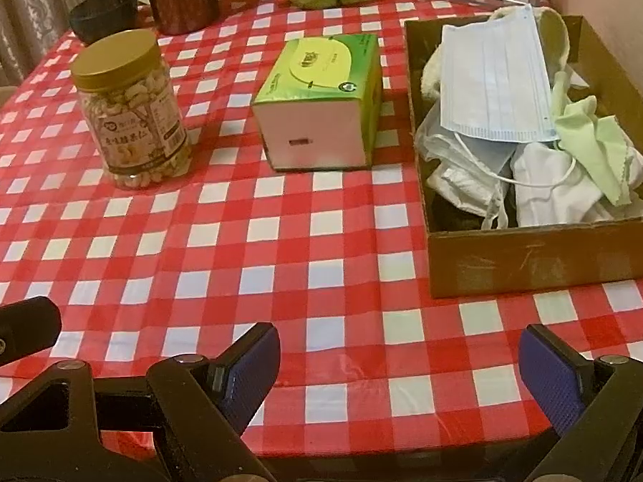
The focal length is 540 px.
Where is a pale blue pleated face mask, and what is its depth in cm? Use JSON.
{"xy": [498, 83], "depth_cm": 45.2}
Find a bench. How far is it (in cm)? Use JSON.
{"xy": [330, 255], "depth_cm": 42.5}
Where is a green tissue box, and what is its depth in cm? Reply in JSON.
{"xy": [323, 101], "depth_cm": 45.0}
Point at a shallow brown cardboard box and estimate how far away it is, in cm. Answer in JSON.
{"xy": [566, 262], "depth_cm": 36.7}
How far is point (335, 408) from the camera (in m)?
0.326
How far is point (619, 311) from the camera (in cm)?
36.5
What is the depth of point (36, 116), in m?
0.636
